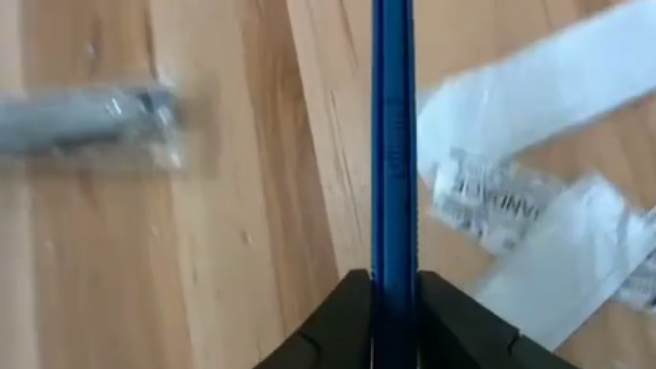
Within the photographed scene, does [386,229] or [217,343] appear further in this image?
[217,343]

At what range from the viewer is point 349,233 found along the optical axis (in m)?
0.135

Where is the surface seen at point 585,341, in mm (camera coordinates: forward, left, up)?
(120, -68, -42)

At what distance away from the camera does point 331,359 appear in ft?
0.213

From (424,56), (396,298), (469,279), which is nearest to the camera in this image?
(396,298)

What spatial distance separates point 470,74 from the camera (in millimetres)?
145

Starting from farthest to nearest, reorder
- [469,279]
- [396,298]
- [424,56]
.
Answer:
[424,56]
[469,279]
[396,298]

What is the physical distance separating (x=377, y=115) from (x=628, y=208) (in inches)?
2.98

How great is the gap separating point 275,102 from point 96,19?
0.068 metres

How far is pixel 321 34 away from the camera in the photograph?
15.4 cm

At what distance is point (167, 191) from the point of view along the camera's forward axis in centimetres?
14.4

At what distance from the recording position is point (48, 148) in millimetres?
144

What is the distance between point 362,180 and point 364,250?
20 millimetres

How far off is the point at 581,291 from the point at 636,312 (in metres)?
0.016

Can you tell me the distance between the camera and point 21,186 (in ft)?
0.487

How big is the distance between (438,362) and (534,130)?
8.4cm

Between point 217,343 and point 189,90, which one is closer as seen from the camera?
point 217,343

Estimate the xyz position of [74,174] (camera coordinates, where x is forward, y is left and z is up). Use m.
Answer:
(0.148, 0.076, 0.003)

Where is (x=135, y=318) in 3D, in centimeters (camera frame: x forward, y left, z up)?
(13.4, 5.4, -3.8)

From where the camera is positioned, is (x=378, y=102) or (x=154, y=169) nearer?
(x=378, y=102)

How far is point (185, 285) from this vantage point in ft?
0.444

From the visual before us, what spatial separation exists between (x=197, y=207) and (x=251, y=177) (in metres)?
0.018

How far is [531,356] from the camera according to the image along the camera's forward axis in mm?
65
